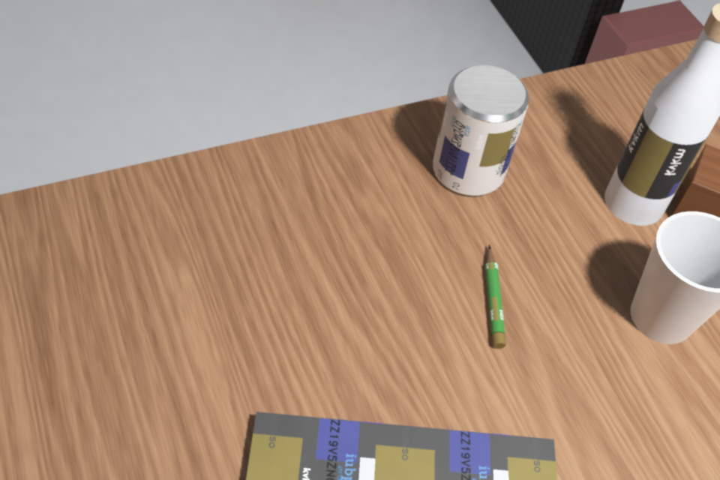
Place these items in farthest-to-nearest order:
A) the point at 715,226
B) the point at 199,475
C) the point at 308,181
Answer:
the point at 308,181 → the point at 715,226 → the point at 199,475

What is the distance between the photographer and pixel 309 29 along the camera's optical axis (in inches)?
92.22

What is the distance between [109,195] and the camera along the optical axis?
811 millimetres

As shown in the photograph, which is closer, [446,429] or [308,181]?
[446,429]

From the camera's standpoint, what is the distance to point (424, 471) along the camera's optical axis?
65.5cm

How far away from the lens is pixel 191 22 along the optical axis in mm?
2324

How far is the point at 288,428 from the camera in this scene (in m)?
0.668

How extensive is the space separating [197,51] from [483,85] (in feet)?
5.289

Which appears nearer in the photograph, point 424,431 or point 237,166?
point 424,431

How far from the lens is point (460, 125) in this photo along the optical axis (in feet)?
2.544

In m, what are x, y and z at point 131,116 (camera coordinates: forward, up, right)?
(2.095, 0.303, -0.560)

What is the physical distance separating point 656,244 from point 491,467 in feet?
0.734

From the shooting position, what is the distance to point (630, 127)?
0.921 metres

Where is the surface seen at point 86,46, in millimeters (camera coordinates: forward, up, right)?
(2234, 505, -715)

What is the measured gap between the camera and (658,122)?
0.743m

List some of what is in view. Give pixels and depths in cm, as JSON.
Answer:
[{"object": "marker", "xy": [495, 301], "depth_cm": 75.6}, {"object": "bottle", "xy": [669, 133], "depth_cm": 74.1}]

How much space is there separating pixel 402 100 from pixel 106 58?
0.775m

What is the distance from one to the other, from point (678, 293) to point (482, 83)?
253 millimetres
